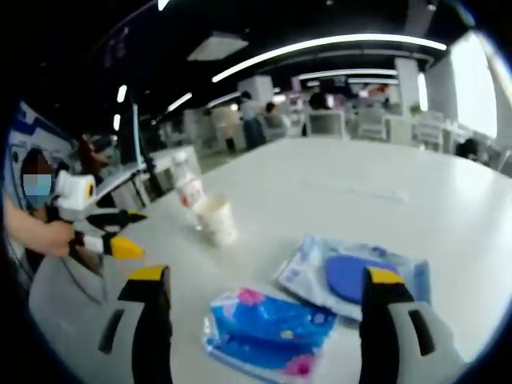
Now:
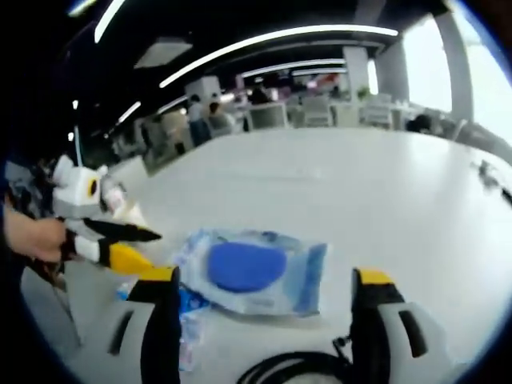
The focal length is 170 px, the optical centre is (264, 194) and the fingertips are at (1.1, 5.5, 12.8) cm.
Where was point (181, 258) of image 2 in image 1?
[293, 268]
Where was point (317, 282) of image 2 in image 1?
[427, 295]
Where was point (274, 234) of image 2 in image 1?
[382, 250]
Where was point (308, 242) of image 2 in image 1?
[413, 260]
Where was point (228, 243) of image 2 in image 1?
[342, 255]
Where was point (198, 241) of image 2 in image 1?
[310, 251]
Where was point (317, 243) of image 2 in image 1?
[420, 261]
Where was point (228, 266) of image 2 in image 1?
[347, 278]
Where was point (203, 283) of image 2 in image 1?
[327, 296]
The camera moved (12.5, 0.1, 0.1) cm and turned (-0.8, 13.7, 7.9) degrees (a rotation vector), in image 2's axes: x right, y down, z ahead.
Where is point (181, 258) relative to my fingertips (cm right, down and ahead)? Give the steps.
In image 1: (293, 268)
Lens distortion: too large to triangulate
Depth by eye ≈ 21.9 cm
Right of the camera ≈ -12.4 cm
Down from the camera ≈ 9.5 cm
From the fingertips = (right, down, depth) − fingertips = (-12.4, 9.5, 21.9) − (1.1, 5.5, 12.8) = (-13.5, 4.0, 9.1) cm
Between the fingers? no
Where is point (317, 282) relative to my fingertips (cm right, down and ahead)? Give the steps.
In image 1: (427, 295)
Lens distortion: too large to triangulate
Depth by eye ≈ 14.8 cm
Right of the camera ≈ 5.3 cm
Down from the camera ≈ 8.7 cm
From the fingertips = (right, down, depth) − fingertips = (5.3, 8.7, 14.8) − (1.1, 5.5, 12.8) = (4.2, 3.2, 2.0) cm
Between the fingers? no
